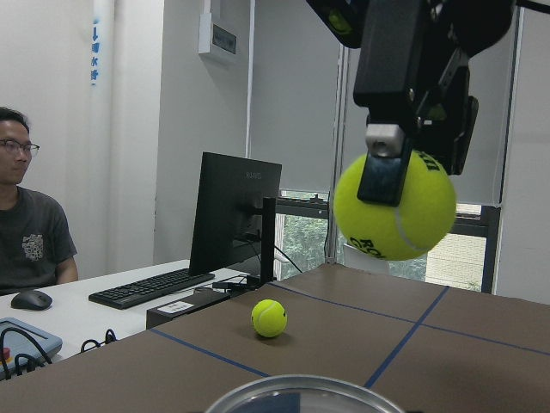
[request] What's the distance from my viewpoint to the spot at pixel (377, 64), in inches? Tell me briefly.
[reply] The range from the camera to the spot at pixel (377, 64) is 7.3 in.
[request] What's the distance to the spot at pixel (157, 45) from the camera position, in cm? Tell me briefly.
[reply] The spot at pixel (157, 45) lies at roughly 227.6 cm from the camera.
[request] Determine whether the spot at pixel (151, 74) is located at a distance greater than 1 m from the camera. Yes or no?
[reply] Yes
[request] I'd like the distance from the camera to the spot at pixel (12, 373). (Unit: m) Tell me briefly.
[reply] From the viewpoint of this photo, the spot at pixel (12, 373) is 0.719 m away.
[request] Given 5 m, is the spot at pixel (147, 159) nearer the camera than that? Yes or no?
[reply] Yes
